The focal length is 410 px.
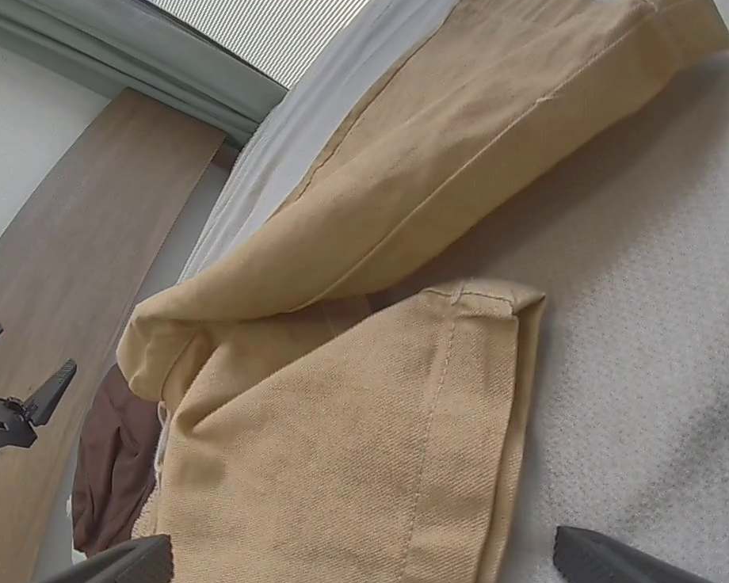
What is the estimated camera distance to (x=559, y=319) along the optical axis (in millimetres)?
95

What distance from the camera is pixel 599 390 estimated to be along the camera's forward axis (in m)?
0.079

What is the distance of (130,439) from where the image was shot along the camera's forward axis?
402 mm

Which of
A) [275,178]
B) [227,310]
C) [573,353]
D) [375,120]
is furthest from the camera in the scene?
[275,178]

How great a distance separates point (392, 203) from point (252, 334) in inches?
3.31

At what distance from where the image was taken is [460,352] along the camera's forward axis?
0.336 ft

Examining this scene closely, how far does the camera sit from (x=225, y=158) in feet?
4.393

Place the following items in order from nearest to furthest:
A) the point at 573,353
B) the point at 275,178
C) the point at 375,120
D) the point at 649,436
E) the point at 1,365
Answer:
the point at 649,436 < the point at 573,353 < the point at 375,120 < the point at 275,178 < the point at 1,365

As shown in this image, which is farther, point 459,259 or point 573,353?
point 459,259

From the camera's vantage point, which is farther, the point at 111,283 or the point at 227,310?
the point at 111,283

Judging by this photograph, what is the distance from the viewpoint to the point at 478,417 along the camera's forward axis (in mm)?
91

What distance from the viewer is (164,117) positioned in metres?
1.247

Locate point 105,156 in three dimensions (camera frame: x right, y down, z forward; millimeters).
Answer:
(-759, -412, 1077)

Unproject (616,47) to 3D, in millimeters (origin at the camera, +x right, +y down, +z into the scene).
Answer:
(60, -60, 83)

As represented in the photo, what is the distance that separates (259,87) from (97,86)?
58.2 cm

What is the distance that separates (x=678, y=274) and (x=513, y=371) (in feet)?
0.140

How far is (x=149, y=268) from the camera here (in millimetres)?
1028

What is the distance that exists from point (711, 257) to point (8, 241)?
123.0cm

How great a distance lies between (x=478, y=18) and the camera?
22.5 cm

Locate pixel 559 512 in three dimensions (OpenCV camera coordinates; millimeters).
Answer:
(40, 45, 72)

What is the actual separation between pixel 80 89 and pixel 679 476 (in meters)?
1.704

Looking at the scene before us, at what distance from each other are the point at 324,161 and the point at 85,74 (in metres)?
1.373

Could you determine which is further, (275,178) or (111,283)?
(111,283)
